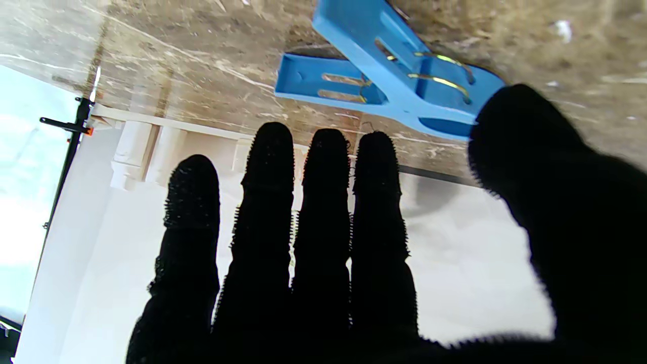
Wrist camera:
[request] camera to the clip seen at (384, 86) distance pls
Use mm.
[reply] 142 mm
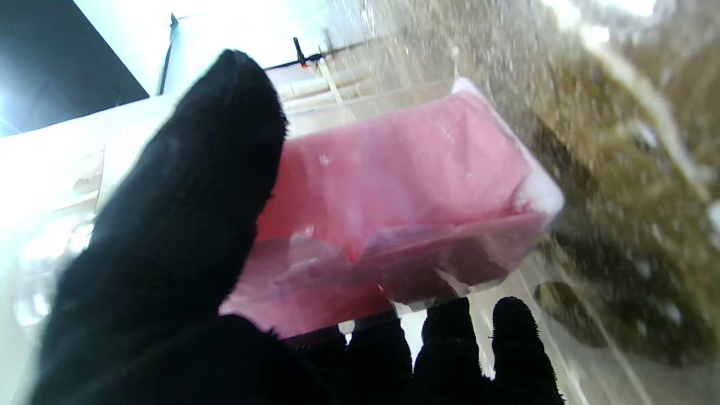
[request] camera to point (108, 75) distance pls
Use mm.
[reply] 2701 mm
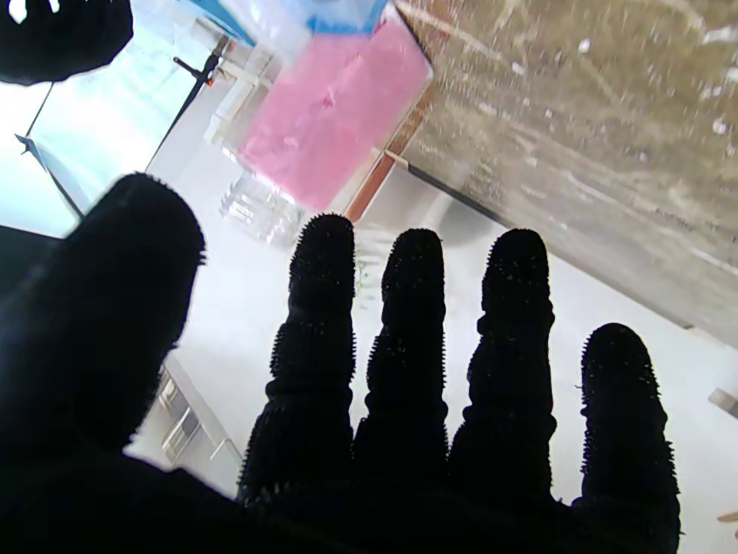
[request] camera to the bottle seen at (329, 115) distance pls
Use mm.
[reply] 207 mm
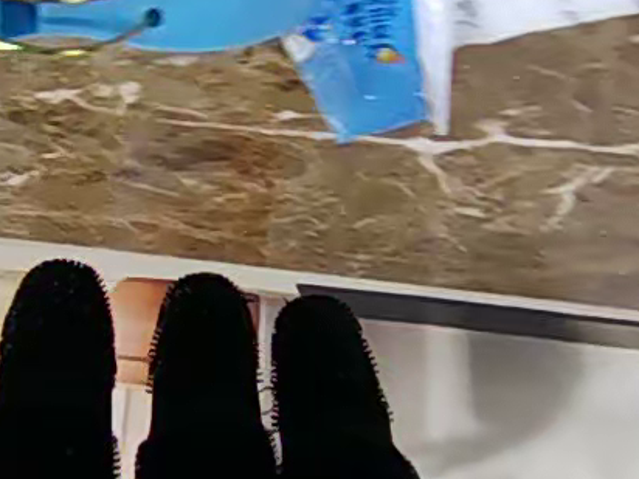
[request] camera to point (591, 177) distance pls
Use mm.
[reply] 371 mm
